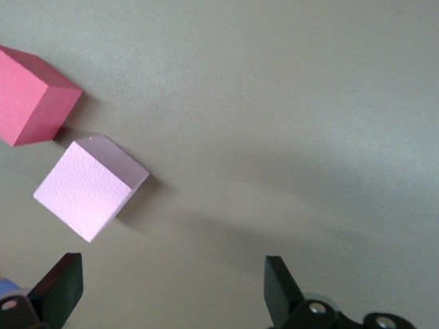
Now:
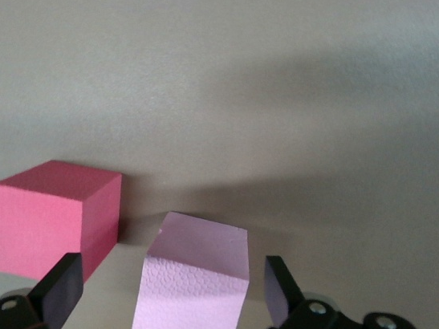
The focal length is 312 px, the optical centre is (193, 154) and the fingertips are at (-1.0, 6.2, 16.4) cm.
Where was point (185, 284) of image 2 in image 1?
[89, 174]
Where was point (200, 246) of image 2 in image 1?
[112, 159]
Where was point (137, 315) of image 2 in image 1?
[45, 182]
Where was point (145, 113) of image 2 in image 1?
[121, 58]
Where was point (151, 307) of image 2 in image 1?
[58, 180]
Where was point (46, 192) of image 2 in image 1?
[25, 67]
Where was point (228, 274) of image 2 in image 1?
[121, 179]
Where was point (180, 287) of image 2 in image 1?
[85, 174]
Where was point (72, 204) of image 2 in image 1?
[40, 84]
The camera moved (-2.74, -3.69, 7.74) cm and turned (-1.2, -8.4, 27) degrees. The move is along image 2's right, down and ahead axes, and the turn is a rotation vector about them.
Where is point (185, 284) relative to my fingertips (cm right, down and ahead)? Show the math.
In image 1: (89, 174)
Lens distortion: small
With the camera's turn undone = (89, 174) rotated by (1.2, 8.4, -27) degrees = (154, 200)
Parallax in y = 200 − 284 = -84 px
Pixels from centre = 200 − 154 = 46 px
Depth = (focal length × move down − pixels from centre × move ahead) / parallax = (312 × (-3.69) − 46 × 7.74) / (-84) = (-1151.28 − 356.04) / (-84) = -1507.32 / (-84) = 17.9 cm
Right of the camera = (x − centre x) × depth / focal length = (185 − 193) × 17.9 / 312 = -0.5 cm
Down from the camera = (y − centre y) × depth / focal length = (284 − 154) × 17.9 / 312 = 7.5 cm
From the fingertips = (right, down, depth) − fingertips = (-0.5, 7.5, 17.9) − (-1.0, 6.2, 16.4) = (0.5, 1.3, 1.5) cm
Would closing now pinch that exact spot? maybe
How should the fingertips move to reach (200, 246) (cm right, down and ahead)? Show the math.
In image 1: (112, 159)
Lens distortion: small
With the camera's turn undone = (112, 159) rotated by (1.2, 8.4, -27) degrees = (167, 178)
Parallax in y = 178 − 246 = -68 px
Pixels from centre = 178 − 154 = 24 px
Depth = (focal length × move down − pixels from centre × move ahead) / parallax = (312 × (-3.69) − 24 × 7.74) / (-68) = (-1151.28 − 185.76) / (-68) = -1337.04 / (-68) = 19.7 cm
Right of the camera = (x − centre x) × depth / focal length = (200 − 193) × 19.7 / 312 = 0.4 cm
Down from the camera = (y − centre y) × depth / focal length = (246 − 154) × 19.7 / 312 = 5.8 cm
From the fingertips = (right, down, depth) − fingertips = (0.4, 5.8, 19.7) − (-1.0, 6.2, 16.4) = (1.4, -0.4, 3.3) cm
Would closing now pinch that exact spot? no
